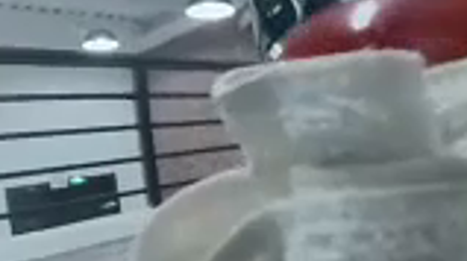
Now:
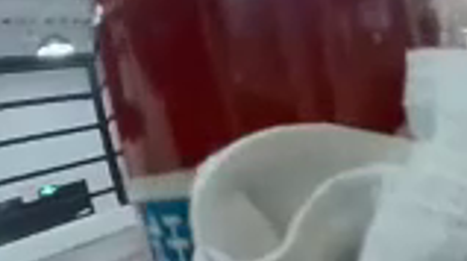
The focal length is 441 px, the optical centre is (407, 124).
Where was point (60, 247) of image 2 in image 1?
[86, 242]
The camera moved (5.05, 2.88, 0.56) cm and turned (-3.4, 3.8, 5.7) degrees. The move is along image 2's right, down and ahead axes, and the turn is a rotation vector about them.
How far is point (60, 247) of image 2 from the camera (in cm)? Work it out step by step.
In image 1: (86, 242)
Lens distortion: too large to triangulate
Depth by eye ≈ 187.7 cm
